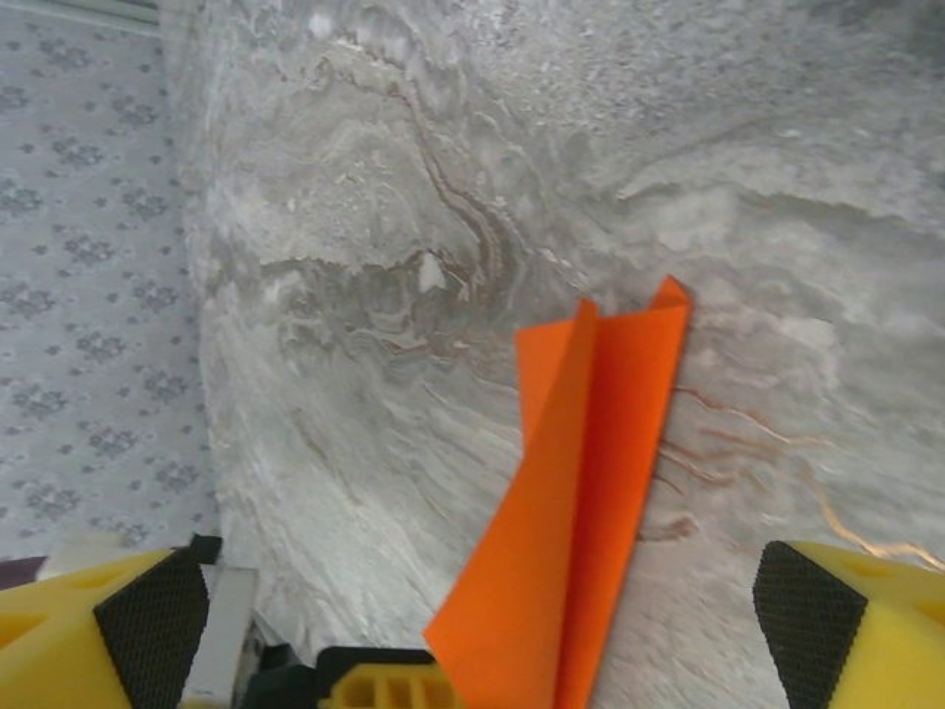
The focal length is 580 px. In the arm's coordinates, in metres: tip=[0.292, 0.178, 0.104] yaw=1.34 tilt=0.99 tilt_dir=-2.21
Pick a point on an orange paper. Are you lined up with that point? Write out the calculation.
Orange paper: at (517, 635)
Spot straight below the gripper: (771, 467)
Error right in the picture ≈ -0.048 m
Error up in the picture ≈ -0.052 m
Picture right, in the arm's axes = (cos(yaw), sin(yaw)) = (cos(1.34), sin(1.34)) = (0.229, 0.973)
Picture up, in the arm's axes = (-sin(yaw), cos(yaw)) = (-0.973, 0.229)
Move = error right * picture right + error up * picture up = -0.048 * (0.229, 0.973) + (-0.052) * (-0.973, 0.229) = (0.040, -0.059) m
New position = tip + move = (0.292, 0.178) + (0.040, -0.059) = (0.332, 0.119) m
Distance to move = sqrt(0.040^2 + (-0.059)^2) = 0.071 m
Lined up (within 0.02 m)? 0.071 >= 0.02, so no
